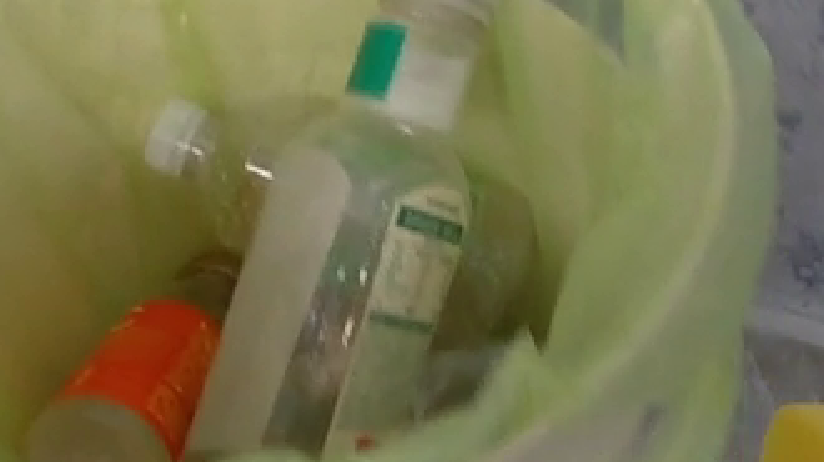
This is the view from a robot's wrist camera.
Is the list [the white-capped bottle at pixel column 350, row 263, the white cap at pixel column 168, row 151] already sorted by image x from smallest to largest, with x growing rightward? -> no
If you pan a magnifier downward starting at the photo's top edge, which of the white-capped bottle at pixel column 350, row 263 or the white cap at pixel column 168, row 151 does it pass over first? -> the white cap
From the camera's view, which way, left or right, would the gripper need to slide to meet the white cap at pixel column 168, row 151? -> left
In image coordinates where y increases downward, which object has the smaller y value: the white-capped bottle at pixel column 350, row 263 or the white cap at pixel column 168, row 151? -> the white cap
